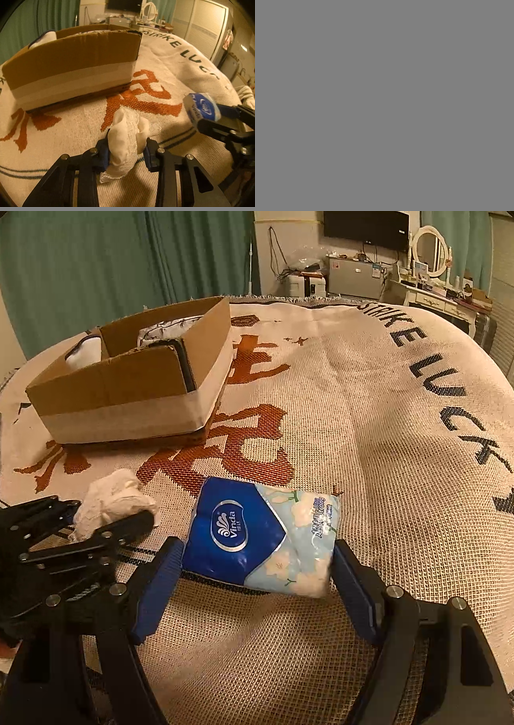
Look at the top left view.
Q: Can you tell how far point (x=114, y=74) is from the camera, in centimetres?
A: Close to 14.3 cm.
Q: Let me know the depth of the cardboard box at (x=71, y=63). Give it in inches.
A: That's 3.8 in.
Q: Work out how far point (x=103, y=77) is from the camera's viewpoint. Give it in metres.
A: Around 0.137 m.
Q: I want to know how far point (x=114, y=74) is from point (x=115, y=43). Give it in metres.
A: Roughly 0.050 m in a straight line.
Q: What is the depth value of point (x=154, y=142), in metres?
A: Looks like 0.092 m.
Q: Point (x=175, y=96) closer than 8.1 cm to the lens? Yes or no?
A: no
